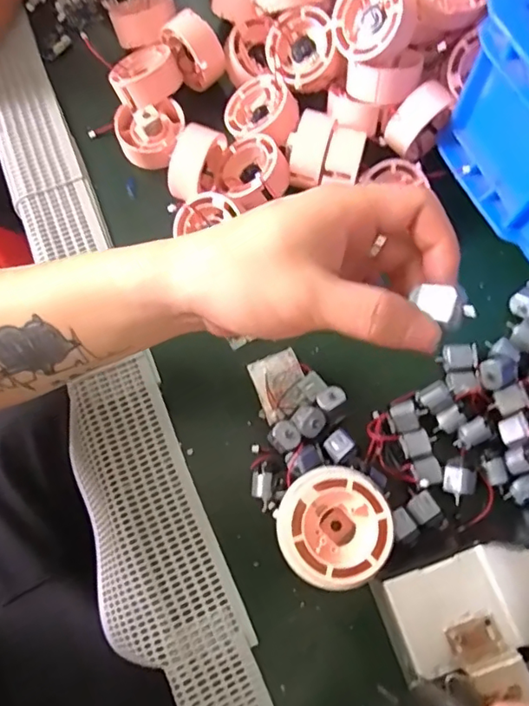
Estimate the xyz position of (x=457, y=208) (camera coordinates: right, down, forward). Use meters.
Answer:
(0.144, -0.108, 0.412)

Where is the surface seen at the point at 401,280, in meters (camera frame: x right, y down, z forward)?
(0.067, -0.035, 0.270)

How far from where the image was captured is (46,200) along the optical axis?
451 mm

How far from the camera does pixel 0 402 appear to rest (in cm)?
33.5

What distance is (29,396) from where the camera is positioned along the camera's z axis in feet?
1.09

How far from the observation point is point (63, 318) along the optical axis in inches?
11.27

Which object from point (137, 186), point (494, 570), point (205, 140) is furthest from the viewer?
point (137, 186)

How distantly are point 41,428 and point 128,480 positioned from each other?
123 millimetres

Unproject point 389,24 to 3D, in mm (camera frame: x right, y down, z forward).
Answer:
(87, -228, 384)

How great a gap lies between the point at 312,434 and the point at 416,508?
8.2cm

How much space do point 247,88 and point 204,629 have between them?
0.40 meters

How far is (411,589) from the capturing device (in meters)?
0.28

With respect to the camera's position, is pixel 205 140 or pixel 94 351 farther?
pixel 205 140

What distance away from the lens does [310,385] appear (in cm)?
38.2

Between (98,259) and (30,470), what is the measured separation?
0.27 metres

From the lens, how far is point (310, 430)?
1.203ft

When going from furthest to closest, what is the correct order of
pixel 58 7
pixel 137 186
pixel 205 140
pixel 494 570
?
pixel 58 7 → pixel 137 186 → pixel 205 140 → pixel 494 570

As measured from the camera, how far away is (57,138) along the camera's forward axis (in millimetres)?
446

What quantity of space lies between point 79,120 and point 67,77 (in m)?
0.05

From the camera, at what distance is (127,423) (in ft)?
1.32

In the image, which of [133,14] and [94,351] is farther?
[133,14]

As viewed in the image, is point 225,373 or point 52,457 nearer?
point 52,457

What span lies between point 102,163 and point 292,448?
0.952 feet
